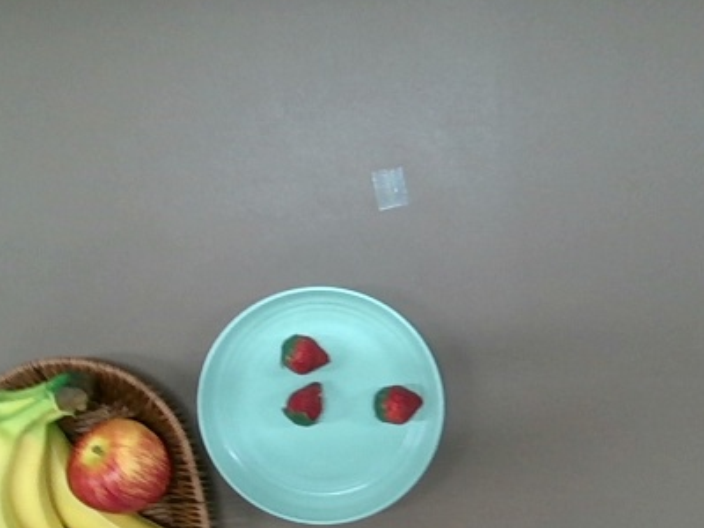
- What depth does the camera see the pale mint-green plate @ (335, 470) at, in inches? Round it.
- Approx. 23 inches
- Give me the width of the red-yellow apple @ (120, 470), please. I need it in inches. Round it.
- Approx. 3 inches
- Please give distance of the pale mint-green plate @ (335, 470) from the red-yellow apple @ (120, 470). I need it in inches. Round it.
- Approx. 7 inches
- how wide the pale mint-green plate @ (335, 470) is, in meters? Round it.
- Approx. 0.20 meters
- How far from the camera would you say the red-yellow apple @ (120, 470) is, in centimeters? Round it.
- Approx. 52 centimeters
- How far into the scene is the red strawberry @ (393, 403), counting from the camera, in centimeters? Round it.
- Approx. 54 centimeters
